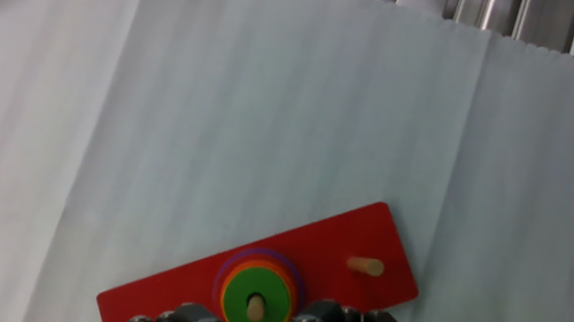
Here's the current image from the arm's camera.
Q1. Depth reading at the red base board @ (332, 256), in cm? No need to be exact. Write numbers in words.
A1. thirty centimetres

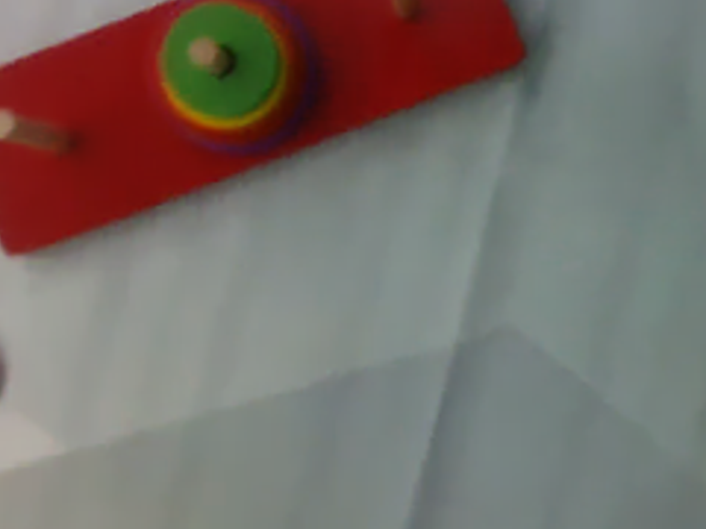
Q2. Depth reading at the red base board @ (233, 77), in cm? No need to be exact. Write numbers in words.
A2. thirty-nine centimetres

